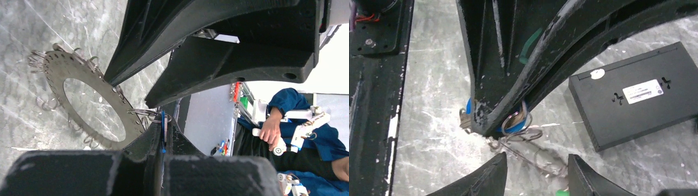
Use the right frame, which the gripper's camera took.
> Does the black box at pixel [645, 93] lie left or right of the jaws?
right
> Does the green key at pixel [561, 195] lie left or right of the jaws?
right
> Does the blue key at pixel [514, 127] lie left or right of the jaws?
left
